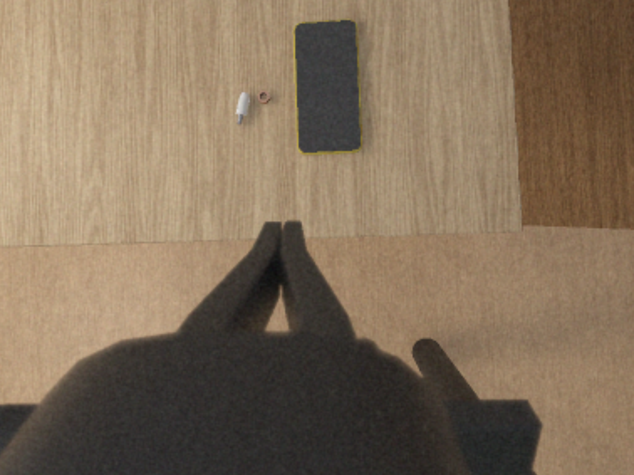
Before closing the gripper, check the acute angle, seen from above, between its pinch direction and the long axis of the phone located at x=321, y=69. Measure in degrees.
89
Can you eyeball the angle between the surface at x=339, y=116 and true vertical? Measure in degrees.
90
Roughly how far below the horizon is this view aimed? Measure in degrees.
86
